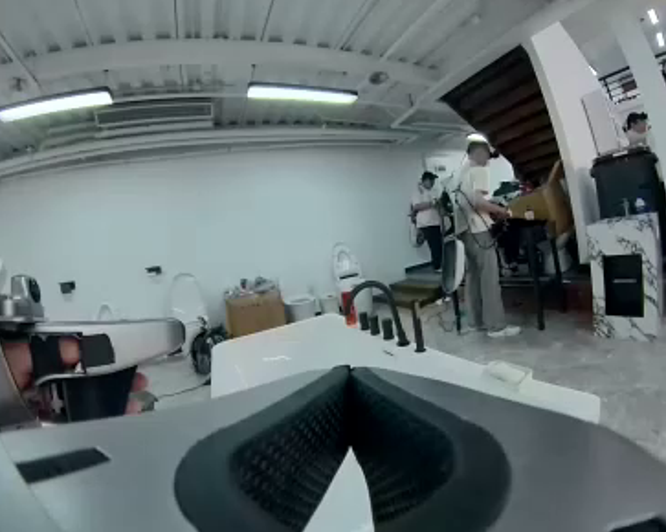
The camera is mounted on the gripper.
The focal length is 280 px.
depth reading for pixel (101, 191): 11.2 ft.
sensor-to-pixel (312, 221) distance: 15.6 ft.
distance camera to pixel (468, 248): 8.2 ft.
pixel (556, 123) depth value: 7.7 ft.
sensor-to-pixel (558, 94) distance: 7.6 ft.
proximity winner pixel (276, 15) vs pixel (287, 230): Pixel (276, 15).
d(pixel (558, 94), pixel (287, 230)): 14.4 ft.
